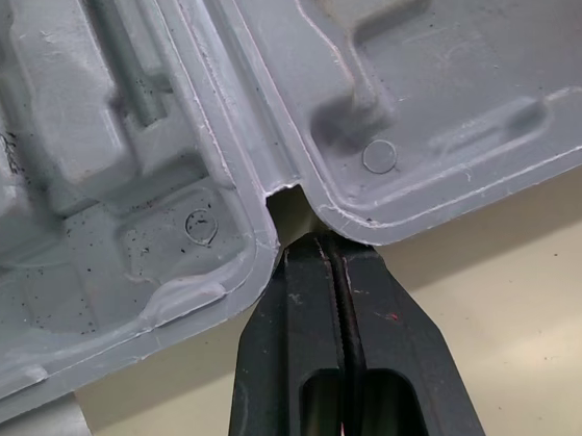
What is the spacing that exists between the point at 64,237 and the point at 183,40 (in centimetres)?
5.8

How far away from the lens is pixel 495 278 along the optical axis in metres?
0.095

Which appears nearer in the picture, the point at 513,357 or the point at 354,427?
the point at 354,427

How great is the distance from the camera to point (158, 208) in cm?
10.0

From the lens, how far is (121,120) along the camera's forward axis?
97mm

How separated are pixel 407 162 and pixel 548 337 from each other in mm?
51

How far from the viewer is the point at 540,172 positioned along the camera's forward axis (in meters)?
0.079

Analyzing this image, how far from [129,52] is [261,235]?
57 mm

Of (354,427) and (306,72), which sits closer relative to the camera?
(354,427)

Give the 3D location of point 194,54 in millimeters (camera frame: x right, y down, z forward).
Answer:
(-22, -36, 90)

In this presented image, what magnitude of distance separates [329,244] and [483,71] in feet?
0.181

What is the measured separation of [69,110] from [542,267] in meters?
0.117

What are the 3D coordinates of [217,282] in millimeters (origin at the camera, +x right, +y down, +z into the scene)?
(-15, 13, 84)

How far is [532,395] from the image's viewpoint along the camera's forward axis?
9.4cm

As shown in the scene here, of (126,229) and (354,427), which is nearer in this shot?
(354,427)

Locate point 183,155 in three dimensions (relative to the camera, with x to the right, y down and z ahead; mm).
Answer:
(-25, -15, 96)

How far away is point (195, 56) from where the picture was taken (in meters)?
0.090

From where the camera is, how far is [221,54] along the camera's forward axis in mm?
90

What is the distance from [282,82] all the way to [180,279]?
0.160ft

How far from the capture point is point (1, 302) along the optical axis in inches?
4.20

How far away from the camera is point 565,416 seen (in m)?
0.093
